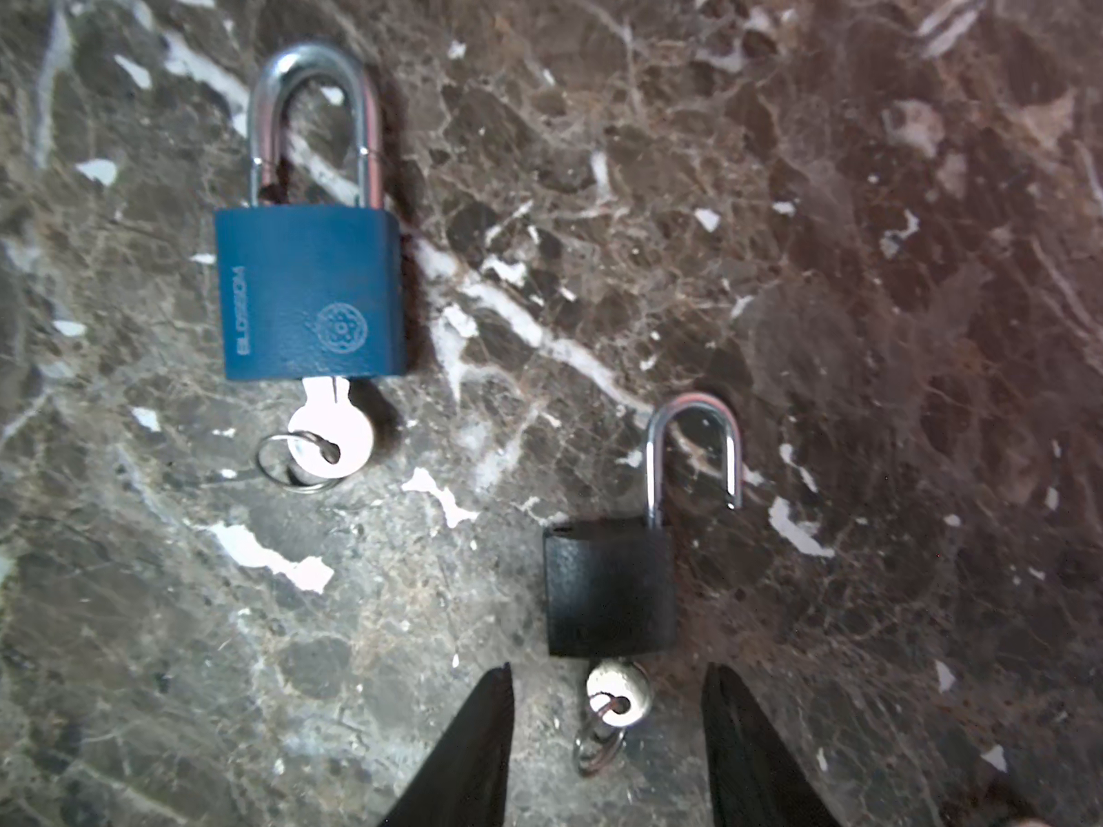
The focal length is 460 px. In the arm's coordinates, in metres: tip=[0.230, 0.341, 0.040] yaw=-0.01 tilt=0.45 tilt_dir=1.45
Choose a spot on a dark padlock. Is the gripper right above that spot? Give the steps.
Dark padlock: at (305, 260)
Spot straight below the gripper: (596, 654)
Error right in the picture ≈ -0.062 m
Error up in the picture ≈ 0.084 m
Picture right, in the arm's axes = (cos(yaw), sin(yaw)) = (cos(-0.01), sin(-0.01)) = (1.000, -0.010)
Picture up, in the arm's axes = (-sin(yaw), cos(yaw)) = (0.010, 1.000)
Move = error right × picture right + error up × picture up = -0.062 × (1.000, -0.010) + 0.084 × (0.010, 1.000) = (-0.061, 0.085) m
Target = tip + move = (0.230, 0.341) + (-0.061, 0.085) = (0.169, 0.426) m
Distance to move = √((-0.061)² + 0.085²) = 0.105 m
Lined up (within 0.02 m)? 0.105 ≥ 0.02, so no
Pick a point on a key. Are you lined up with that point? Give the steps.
Key: at (328, 415)
Spot straight below the gripper: (596, 654)
Error right in the picture ≈ -0.062 m
Error up in the picture ≈ 0.053 m
Picture right, in the arm's axes = (cos(yaw), sin(yaw)) = (cos(-0.01), sin(-0.01)) = (1.000, -0.010)
Picture up, in the arm's axes = (-sin(yaw), cos(yaw)) = (0.010, 1.000)
Move = error right × picture right + error up × picture up = -0.062 × (1.000, -0.010) + 0.053 × (0.010, 1.000) = (-0.061, 0.054) m
Target = tip + move = (0.230, 0.341) + (-0.061, 0.054) = (0.169, 0.395) m
Distance to move = √((-0.061)² + 0.054²) = 0.081 m
Lined up (within 0.02 m)? 0.081 ≥ 0.02, so no
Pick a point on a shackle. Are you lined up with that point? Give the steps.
Shackle: at (305, 61)
Spot straight below the gripper: (596, 654)
Error right in the picture ≈ -0.066 m
Error up in the picture ≈ 0.130 m
Picture right, in the arm's axes = (cos(yaw), sin(yaw)) = (cos(-0.01), sin(-0.01)) = (1.000, -0.010)
Picture up, in the arm's axes = (-sin(yaw), cos(yaw)) = (0.010, 1.000)
Move = error right × picture right + error up × picture up = -0.066 × (1.000, -0.010) + 0.130 × (0.010, 1.000) = (-0.065, 0.131) m
Target = tip + move = (0.230, 0.341) + (-0.065, 0.131) = (0.165, 0.472) m
Distance to move = √((-0.065)² + 0.131²) = 0.146 m
Lined up (within 0.02 m)? 0.146 ≥ 0.02, so no
